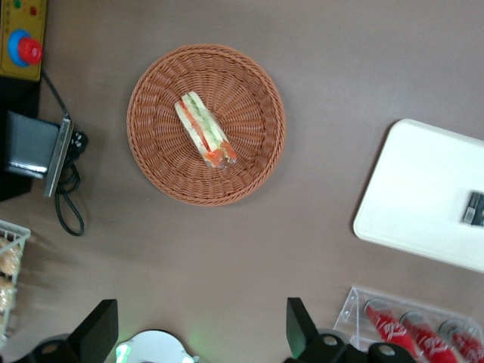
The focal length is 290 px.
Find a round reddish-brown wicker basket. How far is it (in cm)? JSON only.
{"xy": [231, 83], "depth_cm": 55.6}
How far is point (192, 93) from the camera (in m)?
0.542
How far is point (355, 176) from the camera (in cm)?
61.6
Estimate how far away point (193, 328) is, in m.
0.710
